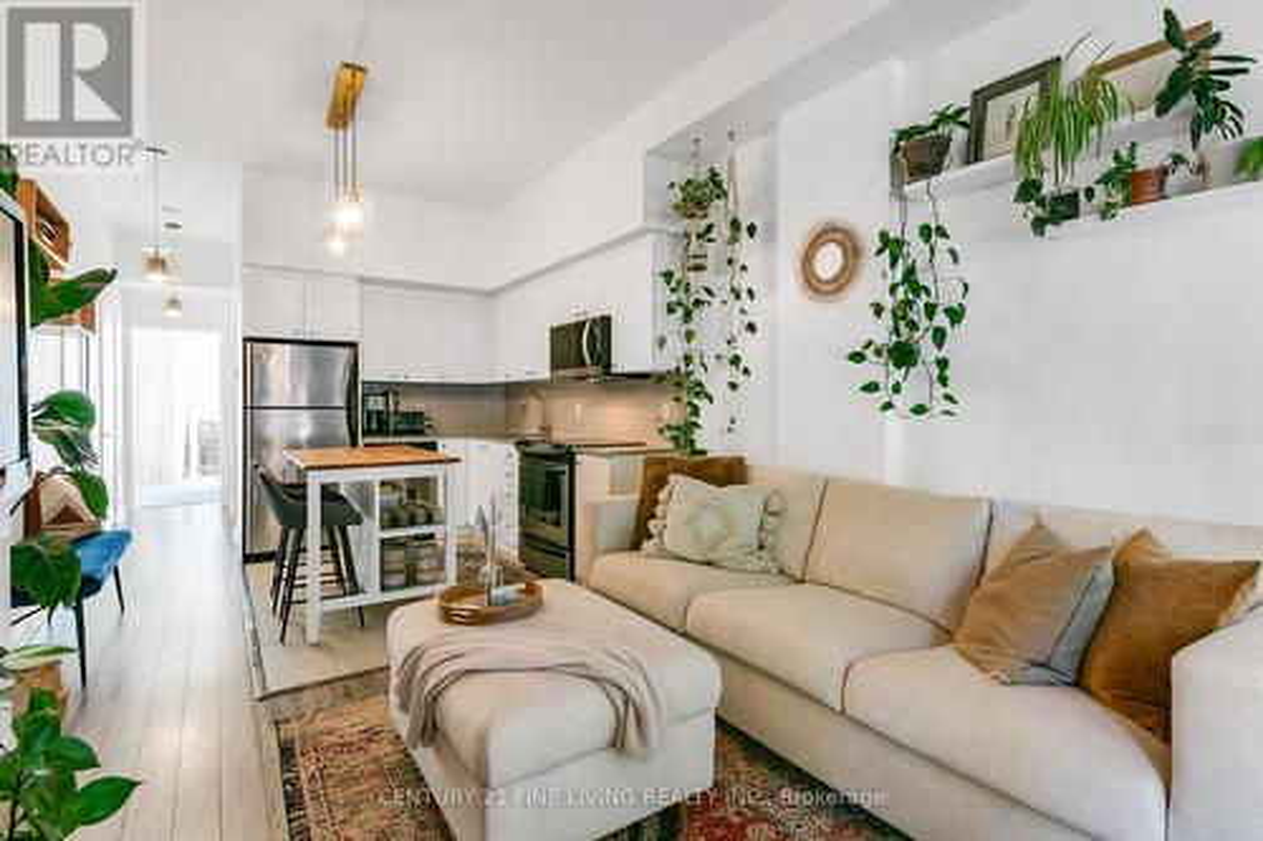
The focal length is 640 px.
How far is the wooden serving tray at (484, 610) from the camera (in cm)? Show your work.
Opposite edges: (436, 604), (543, 602)
Physical size ≈ 36.0 cm
Apparent size = √((543 - 436)² + (604 - 602)²) = 107 px
Distance = focal length × physical size / apparent size = 640 × 36.0 / 107 = 215.3 cm
